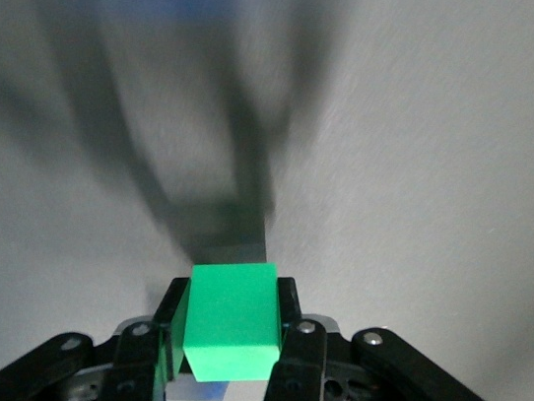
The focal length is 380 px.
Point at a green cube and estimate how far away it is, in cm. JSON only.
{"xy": [232, 325], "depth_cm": 13.3}
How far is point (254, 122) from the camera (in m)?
0.134
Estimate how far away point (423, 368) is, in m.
0.096
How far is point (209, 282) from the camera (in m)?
0.146
